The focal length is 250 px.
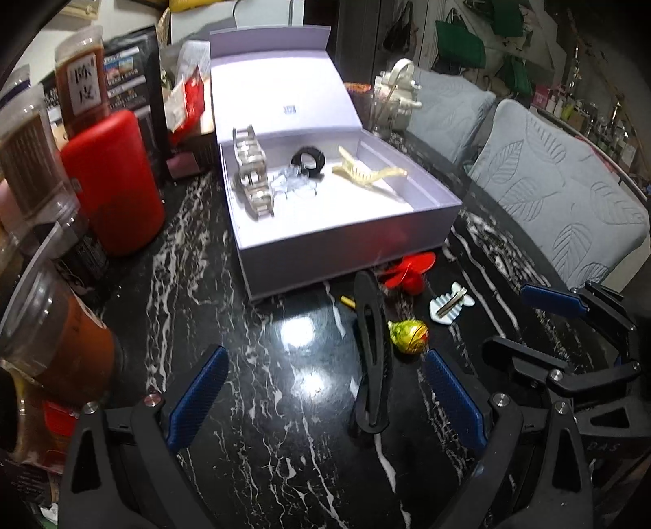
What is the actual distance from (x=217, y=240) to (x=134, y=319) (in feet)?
0.40

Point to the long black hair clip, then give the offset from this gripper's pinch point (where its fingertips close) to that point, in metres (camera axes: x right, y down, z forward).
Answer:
(372, 358), offset (0.033, 0.021, 0.030)

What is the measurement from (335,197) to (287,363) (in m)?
0.21

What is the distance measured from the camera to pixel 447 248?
0.867ft

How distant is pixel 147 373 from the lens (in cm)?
15.1

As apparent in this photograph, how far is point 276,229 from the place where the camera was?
258mm

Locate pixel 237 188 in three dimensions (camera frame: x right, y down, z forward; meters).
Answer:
(-0.114, -0.115, 0.301)

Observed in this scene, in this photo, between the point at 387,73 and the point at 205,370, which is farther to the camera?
the point at 387,73

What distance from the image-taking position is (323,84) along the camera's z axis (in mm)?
334

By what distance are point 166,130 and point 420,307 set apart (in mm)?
407

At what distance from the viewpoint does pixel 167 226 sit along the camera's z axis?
0.859 feet

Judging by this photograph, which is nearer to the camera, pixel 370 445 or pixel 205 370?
pixel 205 370

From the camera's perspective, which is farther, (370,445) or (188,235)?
(188,235)

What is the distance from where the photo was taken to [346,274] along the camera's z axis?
0.753ft

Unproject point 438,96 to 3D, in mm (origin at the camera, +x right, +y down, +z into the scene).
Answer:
(400, -626, 637)

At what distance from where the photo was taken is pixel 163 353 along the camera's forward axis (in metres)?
0.17

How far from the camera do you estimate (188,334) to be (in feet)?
0.59
